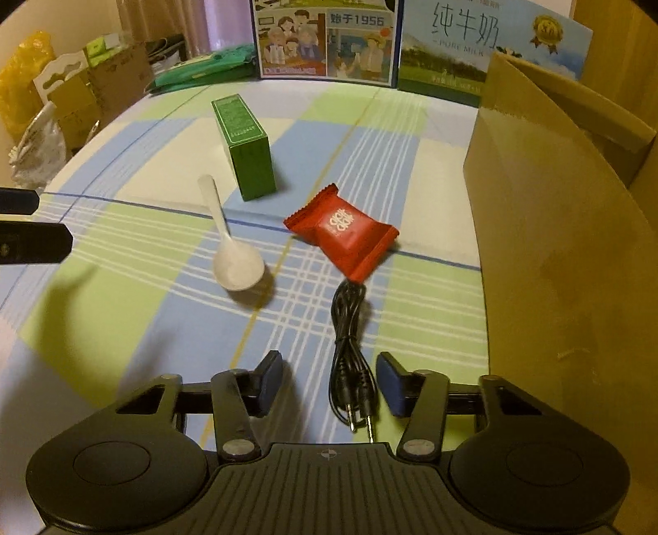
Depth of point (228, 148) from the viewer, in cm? 20.8 centimeters.
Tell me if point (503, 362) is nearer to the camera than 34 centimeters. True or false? True.
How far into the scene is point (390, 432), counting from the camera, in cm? 14.7 centimeters.
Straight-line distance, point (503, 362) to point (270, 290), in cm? 14.8 centimeters.
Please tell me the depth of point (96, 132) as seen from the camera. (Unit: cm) 76.7 centimeters.
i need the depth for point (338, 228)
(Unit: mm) 203 millimeters.
